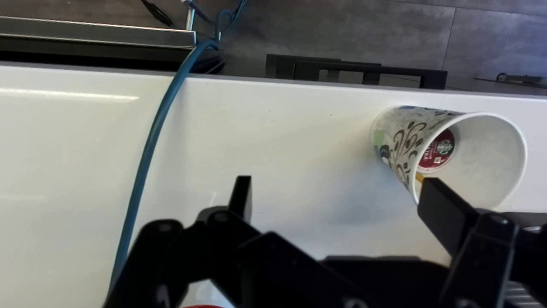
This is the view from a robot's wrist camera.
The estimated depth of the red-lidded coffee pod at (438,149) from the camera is 11.7 inches.
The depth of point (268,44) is 44.2 inches.
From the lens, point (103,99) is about 11.7 inches away.
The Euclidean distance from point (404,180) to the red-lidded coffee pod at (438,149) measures 2.9 inches.
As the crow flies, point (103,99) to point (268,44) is 35.6 inches.
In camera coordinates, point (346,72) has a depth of 17.7 inches.
